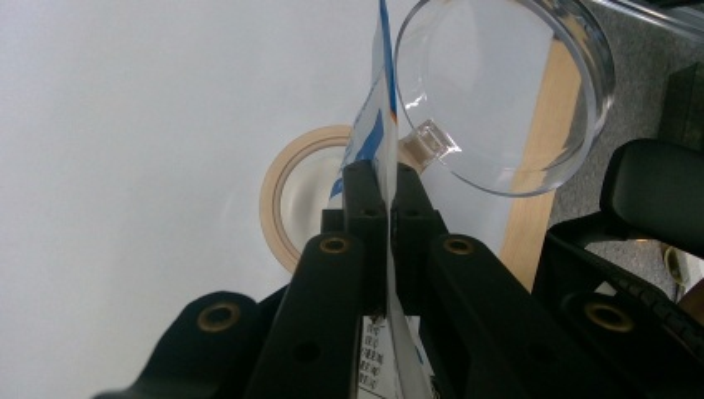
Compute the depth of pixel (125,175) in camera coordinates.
25.1 cm.
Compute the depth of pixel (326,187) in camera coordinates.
26.6 cm.
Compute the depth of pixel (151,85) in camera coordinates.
26.0 cm.
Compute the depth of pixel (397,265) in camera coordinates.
8.8 cm.
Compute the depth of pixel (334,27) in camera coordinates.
28.1 cm.
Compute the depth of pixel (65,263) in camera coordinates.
24.0 cm.
